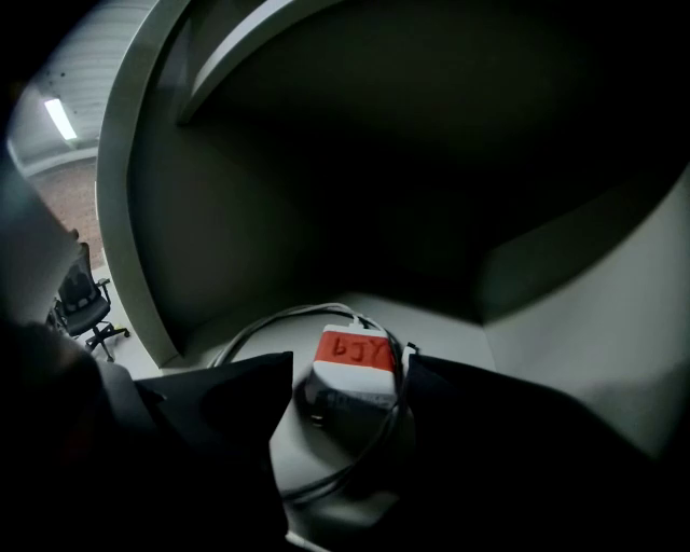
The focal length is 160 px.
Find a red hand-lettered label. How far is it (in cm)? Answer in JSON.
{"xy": [336, 347], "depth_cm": 9.5}
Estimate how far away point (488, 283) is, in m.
0.19
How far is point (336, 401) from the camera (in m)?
0.07
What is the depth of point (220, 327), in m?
0.14
